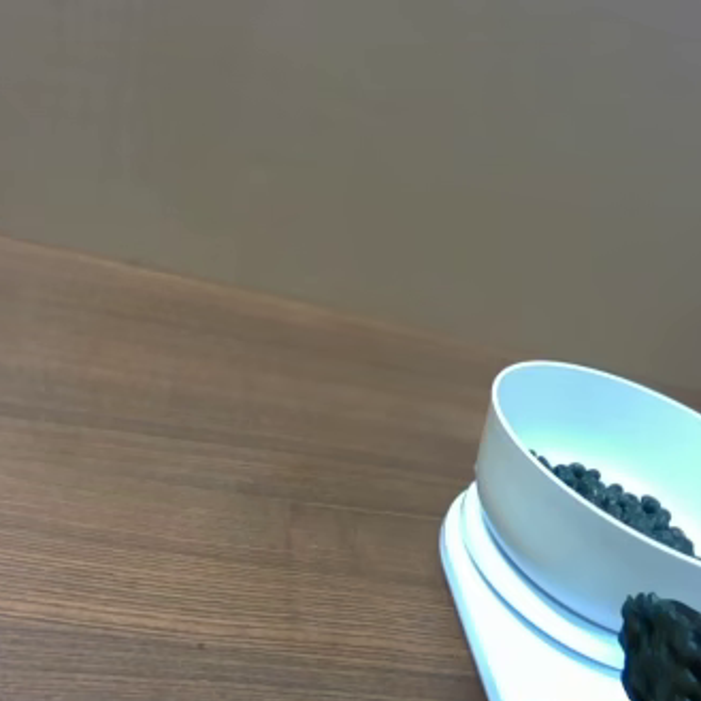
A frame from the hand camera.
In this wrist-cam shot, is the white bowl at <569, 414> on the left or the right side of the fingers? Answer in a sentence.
To reach the white bowl at <569, 414>, the hand has to go right.
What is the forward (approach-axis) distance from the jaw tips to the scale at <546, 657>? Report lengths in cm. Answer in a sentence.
The fingertips would draw level with the scale at <546, 657> after a forward move of 15.3 centimeters.
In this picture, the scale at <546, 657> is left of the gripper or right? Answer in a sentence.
The scale at <546, 657> is positioned to the gripper's right.
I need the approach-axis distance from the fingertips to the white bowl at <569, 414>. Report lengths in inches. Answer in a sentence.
Along the tool axis, the white bowl at <569, 414> sits beyond the tool tip by 11.4 inches.
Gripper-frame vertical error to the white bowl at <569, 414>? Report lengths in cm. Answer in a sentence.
The up/down offset of the white bowl at <569, 414> from the tool axis, in the tool frame, is 12.3 centimeters down.
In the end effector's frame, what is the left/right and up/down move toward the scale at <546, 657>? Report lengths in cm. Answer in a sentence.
The sideways and vertical offset from the gripper's axis to the scale at <546, 657> is 10.1 centimeters right and 17.3 centimeters down.
